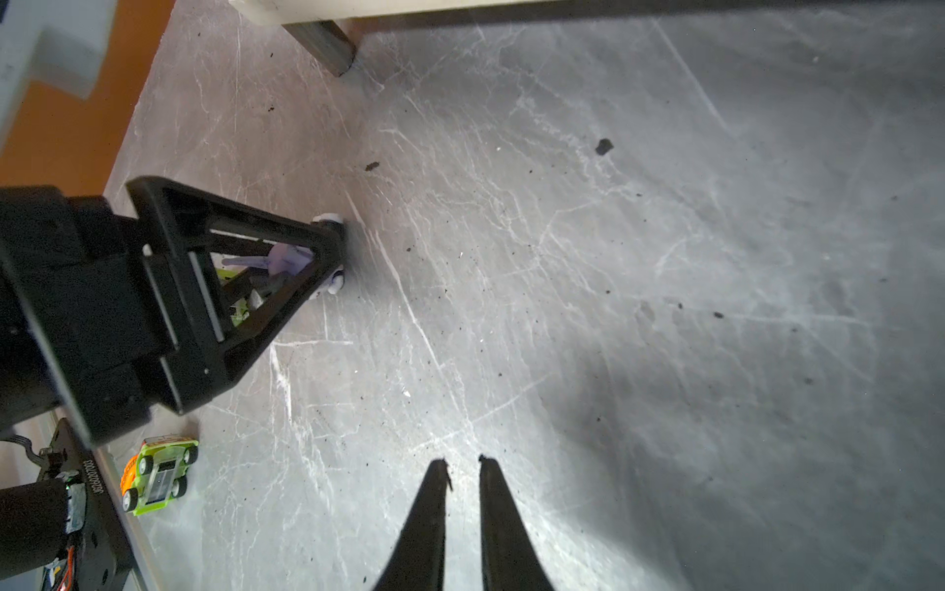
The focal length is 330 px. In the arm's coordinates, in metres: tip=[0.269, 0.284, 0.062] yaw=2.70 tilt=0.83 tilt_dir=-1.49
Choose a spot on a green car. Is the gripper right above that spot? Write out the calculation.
Green car: pixel (155, 471)
Spot straight below the gripper: (514, 441)
Offset right in the image ≈ -0.244 m
Offset up in the image ≈ -0.034 m
Image right, in the arm's axes = (cos(yaw), sin(yaw)) = (cos(2.70), sin(2.70)) = (-0.904, 0.427)
Image up, in the arm's axes = (-sin(yaw), cos(yaw)) = (-0.427, -0.904)
Move = offset right × image right + offset up × image up = -0.244 × (-0.904, 0.427) + (-0.034) × (-0.427, -0.904) = (0.235, -0.073) m
New position = tip + move = (0.269, 0.284) + (0.235, -0.073) = (0.504, 0.211) m
Distance to move = √(0.235² + (-0.073)²) = 0.246 m
Lined up (within 0.02 m)? 0.246 ≥ 0.02, so no
